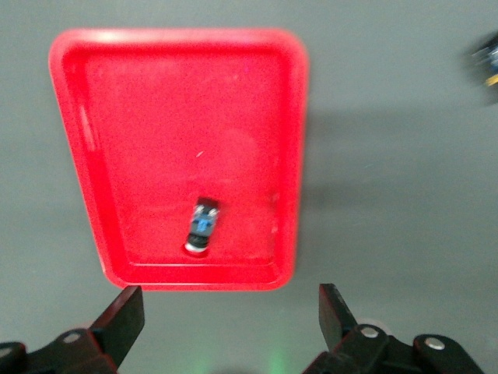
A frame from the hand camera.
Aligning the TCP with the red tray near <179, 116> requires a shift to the left.
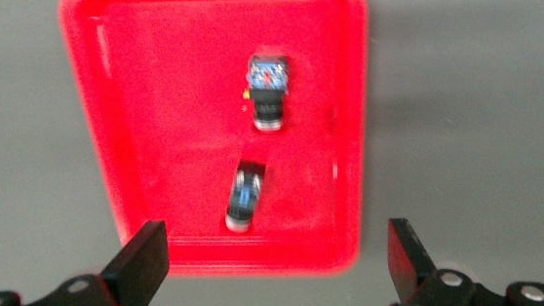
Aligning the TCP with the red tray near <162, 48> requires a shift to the left.
